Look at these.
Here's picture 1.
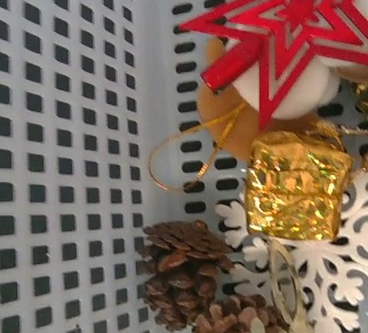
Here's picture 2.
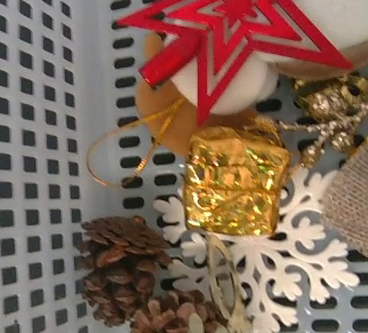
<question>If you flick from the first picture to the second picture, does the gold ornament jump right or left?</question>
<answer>left</answer>
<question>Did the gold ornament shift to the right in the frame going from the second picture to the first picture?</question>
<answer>yes</answer>
